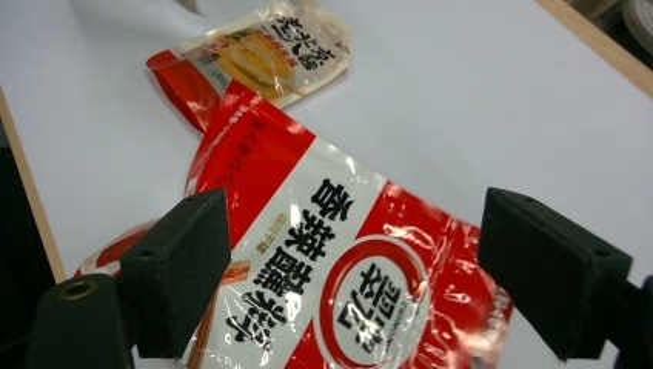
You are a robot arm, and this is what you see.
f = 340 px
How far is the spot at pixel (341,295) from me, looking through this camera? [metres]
0.190
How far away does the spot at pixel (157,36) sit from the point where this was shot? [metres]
0.262
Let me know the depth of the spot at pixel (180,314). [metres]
0.070
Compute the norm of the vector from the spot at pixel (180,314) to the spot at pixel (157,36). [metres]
0.261
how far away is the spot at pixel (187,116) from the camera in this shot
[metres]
0.227
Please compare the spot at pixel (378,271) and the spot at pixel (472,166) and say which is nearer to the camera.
spot at pixel (378,271)
